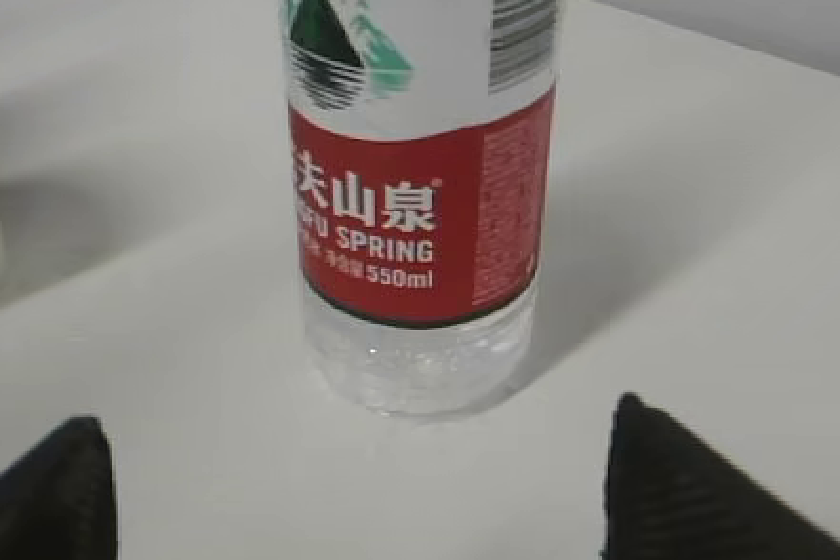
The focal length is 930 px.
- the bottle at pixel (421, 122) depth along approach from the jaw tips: 91 millimeters.
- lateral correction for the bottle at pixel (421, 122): Right.
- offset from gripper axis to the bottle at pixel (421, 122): 15 millimeters to the right and 22 millimeters up.
